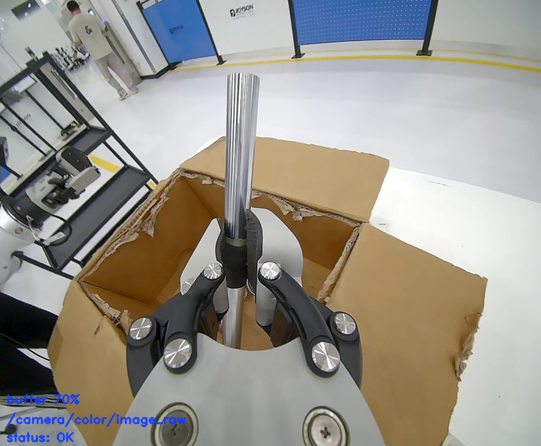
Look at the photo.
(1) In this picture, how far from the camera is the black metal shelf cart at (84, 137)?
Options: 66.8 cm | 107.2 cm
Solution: 107.2 cm
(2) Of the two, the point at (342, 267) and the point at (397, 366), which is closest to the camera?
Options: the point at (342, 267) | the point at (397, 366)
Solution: the point at (397, 366)
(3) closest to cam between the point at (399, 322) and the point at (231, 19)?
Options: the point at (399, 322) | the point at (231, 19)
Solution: the point at (399, 322)
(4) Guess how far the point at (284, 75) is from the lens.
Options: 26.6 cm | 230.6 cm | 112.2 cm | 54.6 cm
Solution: 230.6 cm
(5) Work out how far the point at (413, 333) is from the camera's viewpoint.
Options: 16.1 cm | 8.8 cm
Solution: 16.1 cm
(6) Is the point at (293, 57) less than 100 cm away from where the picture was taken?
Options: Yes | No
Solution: No
